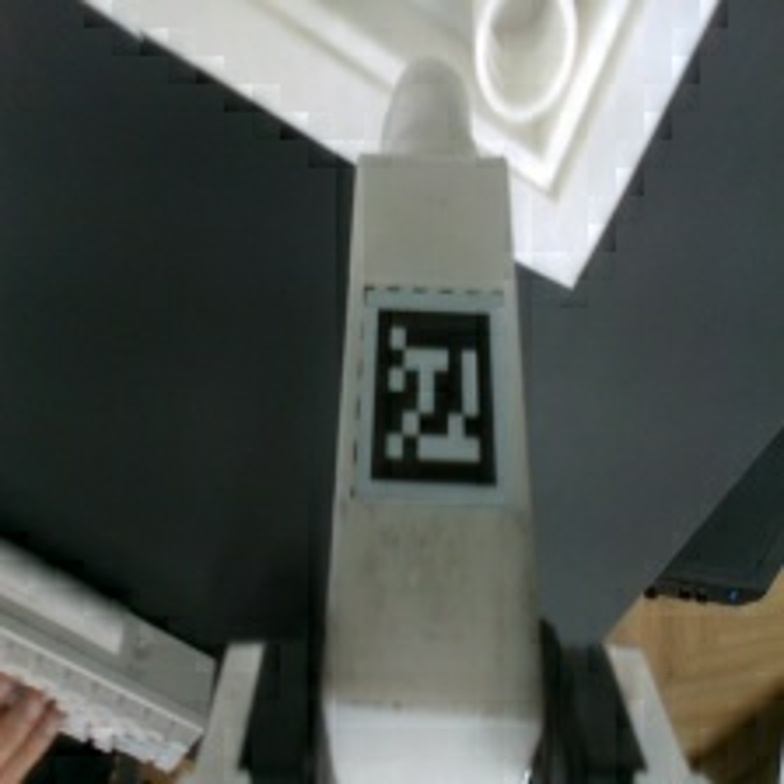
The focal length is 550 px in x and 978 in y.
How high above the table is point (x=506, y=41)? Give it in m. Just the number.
0.017

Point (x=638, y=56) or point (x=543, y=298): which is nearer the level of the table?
point (x=543, y=298)

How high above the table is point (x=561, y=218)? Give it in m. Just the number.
0.029

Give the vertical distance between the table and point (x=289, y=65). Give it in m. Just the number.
0.029

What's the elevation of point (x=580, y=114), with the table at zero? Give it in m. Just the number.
0.029

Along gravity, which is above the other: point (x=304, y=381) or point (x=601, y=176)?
point (x=601, y=176)

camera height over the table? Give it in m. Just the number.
0.197

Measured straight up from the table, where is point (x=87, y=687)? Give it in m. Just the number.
0.036

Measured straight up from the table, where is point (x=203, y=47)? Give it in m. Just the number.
0.029

